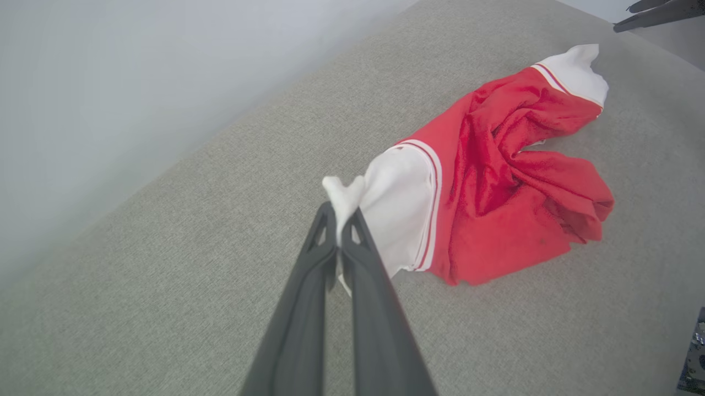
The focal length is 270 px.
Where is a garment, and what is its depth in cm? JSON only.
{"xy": [478, 207], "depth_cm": 22.8}
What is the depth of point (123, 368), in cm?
21.1
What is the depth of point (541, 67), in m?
0.314
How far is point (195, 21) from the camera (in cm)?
38.1
